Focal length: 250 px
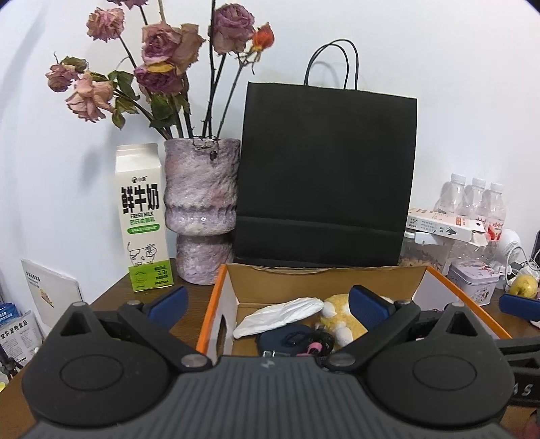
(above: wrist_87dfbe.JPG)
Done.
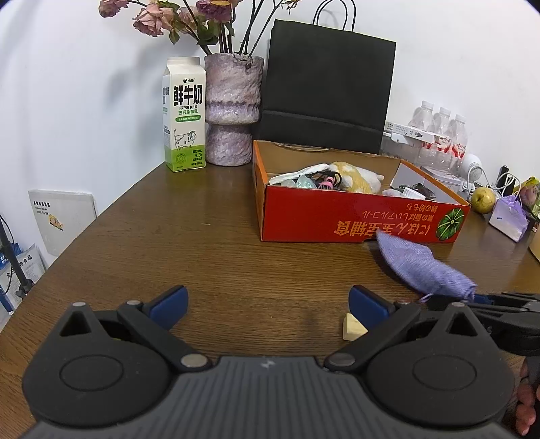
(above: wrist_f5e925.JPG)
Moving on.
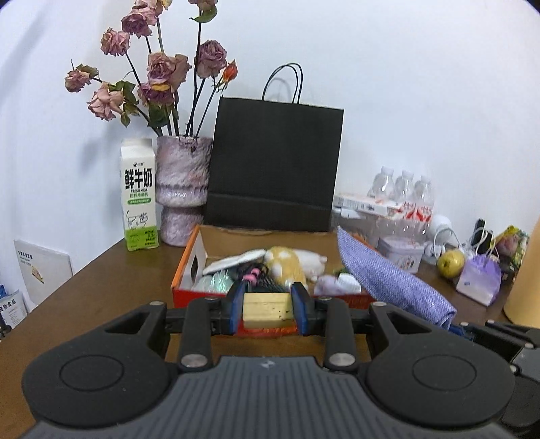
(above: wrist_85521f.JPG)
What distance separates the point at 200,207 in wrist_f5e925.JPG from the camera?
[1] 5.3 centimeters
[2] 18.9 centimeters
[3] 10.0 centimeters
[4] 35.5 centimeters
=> [4] 35.5 centimeters
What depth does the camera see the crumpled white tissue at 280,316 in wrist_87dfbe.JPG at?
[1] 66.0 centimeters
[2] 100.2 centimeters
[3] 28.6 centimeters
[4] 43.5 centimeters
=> [3] 28.6 centimeters
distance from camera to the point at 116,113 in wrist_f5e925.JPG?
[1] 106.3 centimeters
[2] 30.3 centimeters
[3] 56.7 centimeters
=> [3] 56.7 centimeters
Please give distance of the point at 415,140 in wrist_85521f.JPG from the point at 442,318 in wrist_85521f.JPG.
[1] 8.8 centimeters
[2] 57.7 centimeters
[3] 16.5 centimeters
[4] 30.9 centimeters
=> [2] 57.7 centimeters
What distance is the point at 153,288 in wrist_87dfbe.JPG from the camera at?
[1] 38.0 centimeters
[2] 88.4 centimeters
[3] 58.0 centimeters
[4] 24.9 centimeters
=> [1] 38.0 centimeters
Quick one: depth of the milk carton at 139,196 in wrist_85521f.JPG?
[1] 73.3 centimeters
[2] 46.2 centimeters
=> [2] 46.2 centimeters
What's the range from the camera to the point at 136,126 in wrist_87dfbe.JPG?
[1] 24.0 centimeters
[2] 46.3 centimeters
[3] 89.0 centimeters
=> [2] 46.3 centimeters
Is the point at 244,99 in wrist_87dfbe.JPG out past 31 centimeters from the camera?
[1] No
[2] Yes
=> [2] Yes
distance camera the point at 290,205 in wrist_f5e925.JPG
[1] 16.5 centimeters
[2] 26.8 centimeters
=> [2] 26.8 centimeters
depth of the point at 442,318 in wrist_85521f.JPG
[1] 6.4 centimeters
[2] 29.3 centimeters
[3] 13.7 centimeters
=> [3] 13.7 centimeters
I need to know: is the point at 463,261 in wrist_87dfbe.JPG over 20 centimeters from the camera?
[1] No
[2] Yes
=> [2] Yes
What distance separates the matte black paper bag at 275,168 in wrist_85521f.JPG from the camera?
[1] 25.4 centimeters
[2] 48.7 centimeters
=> [2] 48.7 centimeters
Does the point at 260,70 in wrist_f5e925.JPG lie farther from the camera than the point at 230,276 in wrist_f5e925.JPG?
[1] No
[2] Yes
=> [2] Yes
